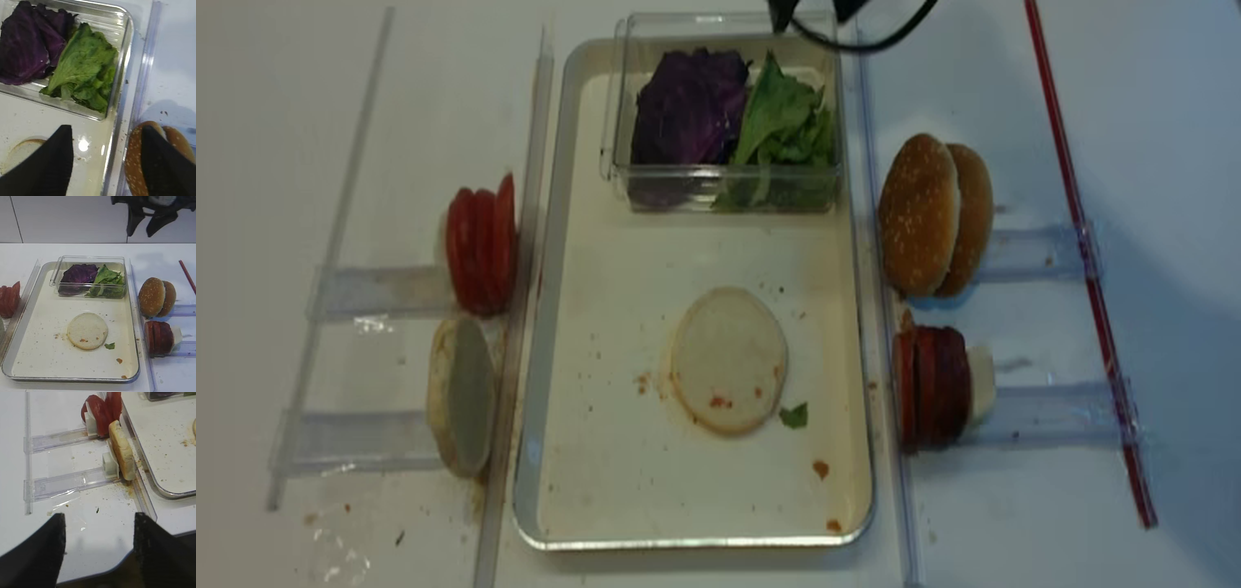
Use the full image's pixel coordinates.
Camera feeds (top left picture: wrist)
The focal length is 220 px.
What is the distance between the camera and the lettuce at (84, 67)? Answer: 277 mm.
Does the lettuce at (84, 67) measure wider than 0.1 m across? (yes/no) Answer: No.
